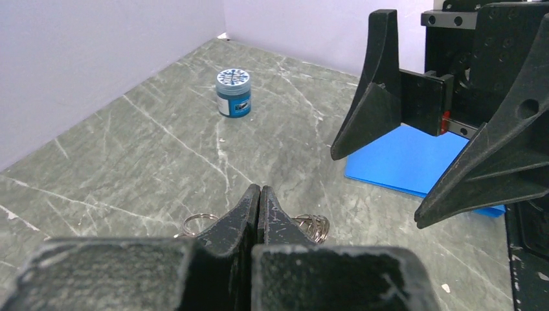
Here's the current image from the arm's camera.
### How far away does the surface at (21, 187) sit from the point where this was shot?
Approximately 406 mm

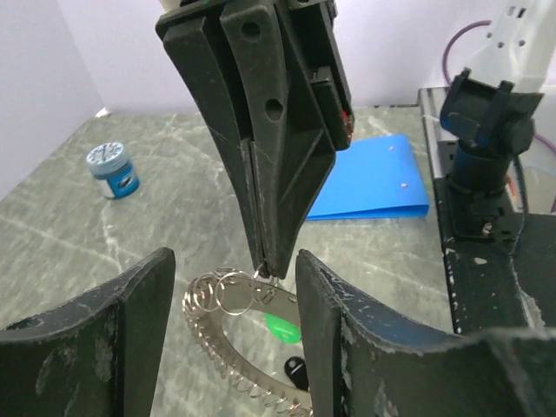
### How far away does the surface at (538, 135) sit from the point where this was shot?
Approximately 574 mm

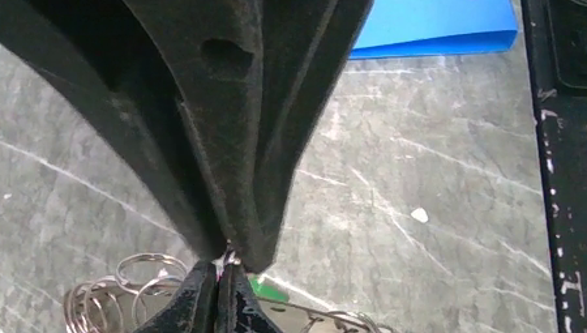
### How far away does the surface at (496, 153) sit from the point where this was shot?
Approximately 373 mm

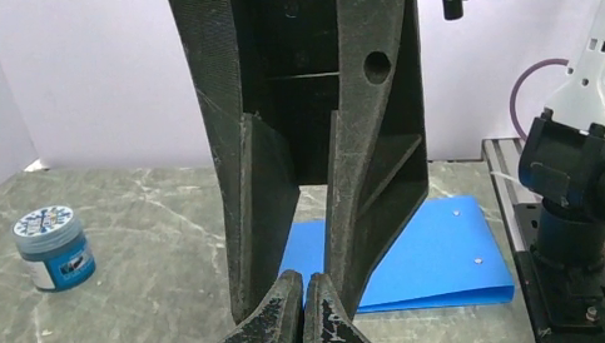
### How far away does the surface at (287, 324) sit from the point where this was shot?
Approximately 101 mm

